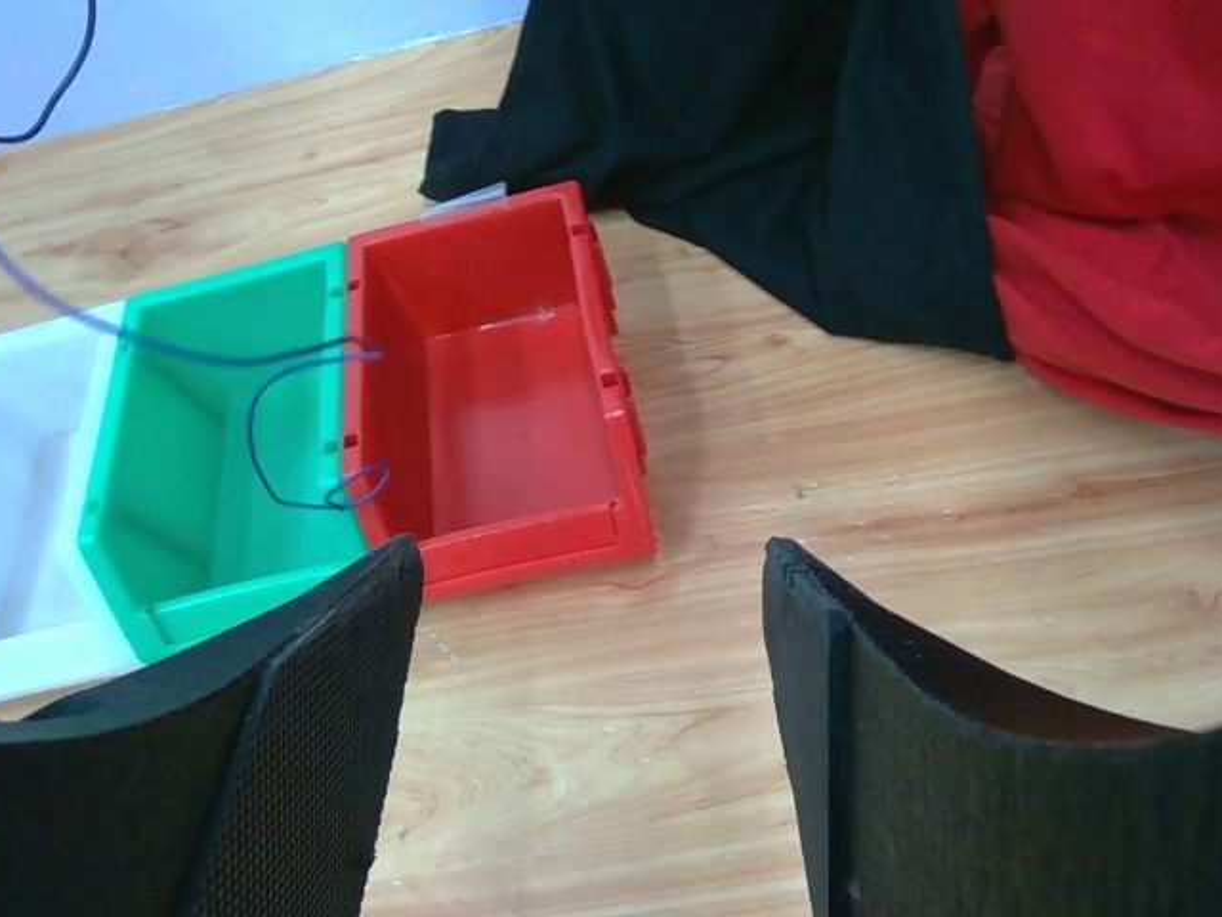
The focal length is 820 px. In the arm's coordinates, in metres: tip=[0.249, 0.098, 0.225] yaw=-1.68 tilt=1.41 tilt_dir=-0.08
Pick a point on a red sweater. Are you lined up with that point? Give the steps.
Red sweater: pixel (1209, 132)
Where the gripper would land if it went straight down: (719, 773)
Gap right in the image ≈ 0.225 m
Gap up in the image ≈ 0.228 m
Image right, in the arm's axes = (cos(yaw), sin(yaw)) = (cos(-1.68), sin(-1.68)) = (-0.109, -0.994)
Image up, in the arm's axes = (-sin(yaw), cos(yaw)) = (0.994, -0.109)
Move = gap right × image right + gap up × image up = 0.225 × (-0.109, -0.994) + 0.228 × (0.994, -0.109) = (0.202, -0.249) m
Goal = tip + move = (0.249, 0.098) + (0.202, -0.249) = (0.451, -0.151) m
Distance to move = √(0.202² + (-0.249)²) = 0.321 m
Lined up (within 0.02 m)? 0.321 ≥ 0.02, so no
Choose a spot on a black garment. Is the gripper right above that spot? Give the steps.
Black garment: pixel (760, 119)
Where the gripper would land if it went straight down: (719, 773)
Gap right in the image ≈ 0.045 m
Gap up in the image ≈ 0.329 m
Image right, in the arm's axes = (cos(yaw), sin(yaw)) = (cos(-1.68), sin(-1.68)) = (-0.109, -0.994)
Image up, in the arm's axes = (-sin(yaw), cos(yaw)) = (0.994, -0.109)
Move = gap right × image right + gap up × image up = 0.045 × (-0.109, -0.994) + 0.329 × (0.994, -0.109) = (0.322, -0.081) m
Goal = tip + move = (0.249, 0.098) + (0.322, -0.081) = (0.571, 0.017) m
Distance to move = √(0.322² + (-0.081)²) = 0.332 m
Lined up (within 0.02 m)? 0.332 ≥ 0.02, so no
